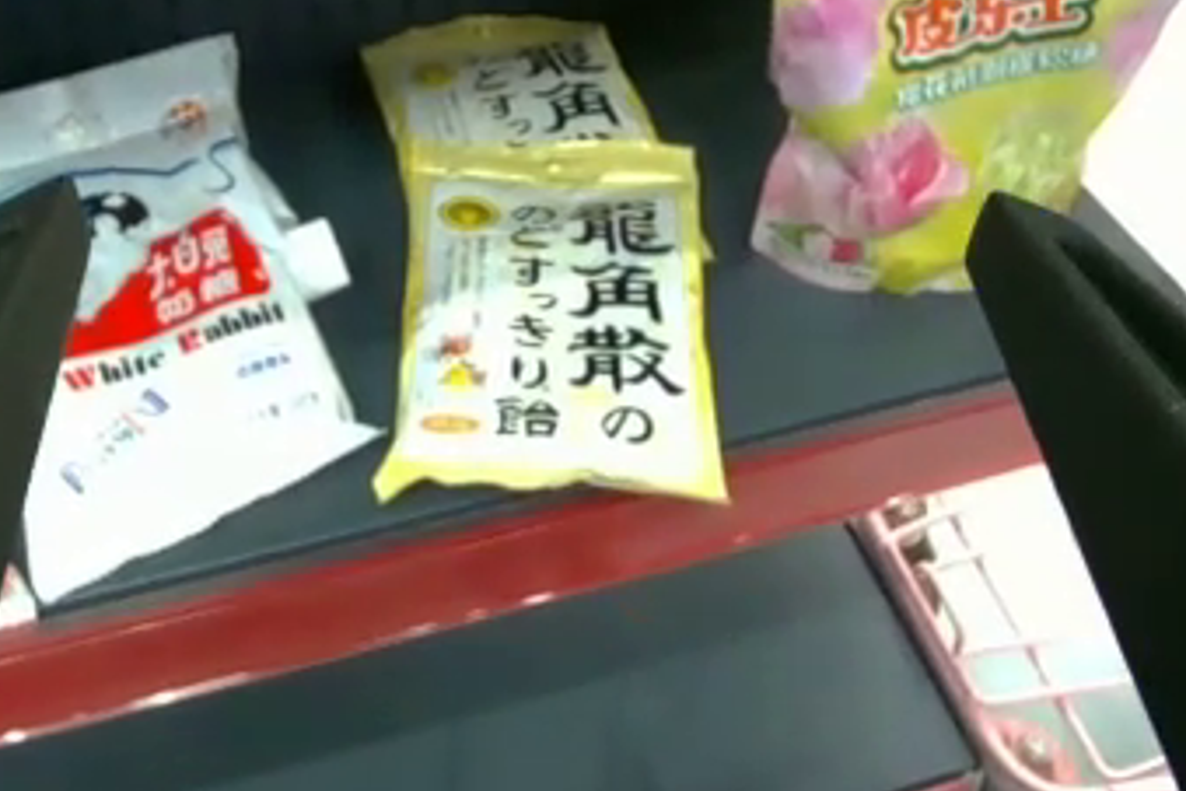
object width the yellow bag near column 558, row 393 ... 4.8 inches
